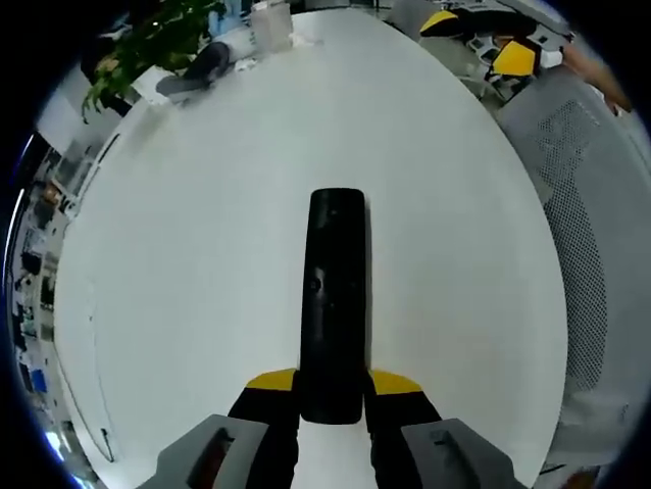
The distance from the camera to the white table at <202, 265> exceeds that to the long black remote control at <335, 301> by 5 cm.
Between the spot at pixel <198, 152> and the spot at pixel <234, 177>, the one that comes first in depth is the spot at pixel <234, 177>.
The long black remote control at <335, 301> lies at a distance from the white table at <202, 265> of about 12 cm.
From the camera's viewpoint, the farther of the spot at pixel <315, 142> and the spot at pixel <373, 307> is the spot at pixel <315, 142>.
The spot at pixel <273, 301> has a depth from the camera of 14 cm.
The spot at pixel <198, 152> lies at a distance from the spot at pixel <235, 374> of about 24 cm.
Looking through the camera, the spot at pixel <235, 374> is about 12 cm away.
